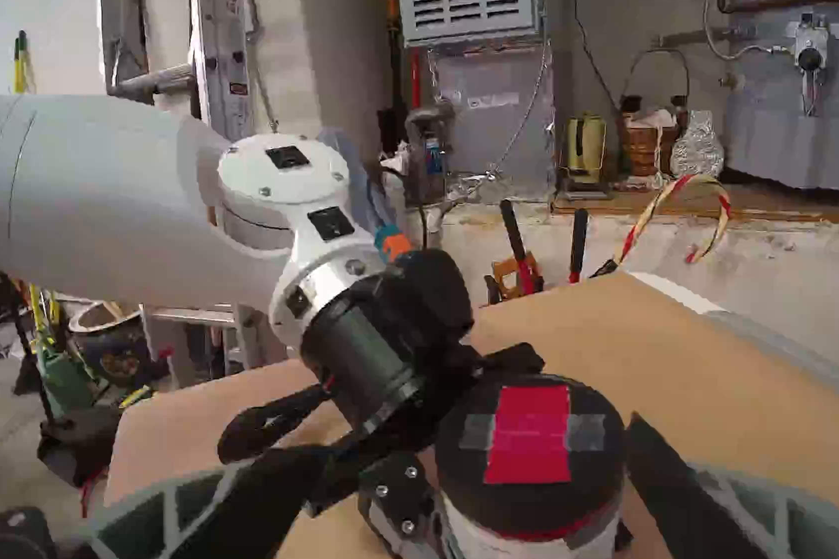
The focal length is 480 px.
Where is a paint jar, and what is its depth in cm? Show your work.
Position in the image: (529, 452)
Edges: (443, 498), (621, 494)
Apparent span = √((621 − 443)² + (498 − 494)²) = 178 px
Actual span ≈ 6.2 cm
Depth = focal length × actual span / apparent span = 480 × 6.2 / 178 = 16.7 cm
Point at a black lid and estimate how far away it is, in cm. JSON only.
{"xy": [507, 507], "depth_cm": 15.9}
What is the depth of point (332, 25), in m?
1.351
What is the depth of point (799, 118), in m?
1.134
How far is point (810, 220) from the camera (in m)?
1.132
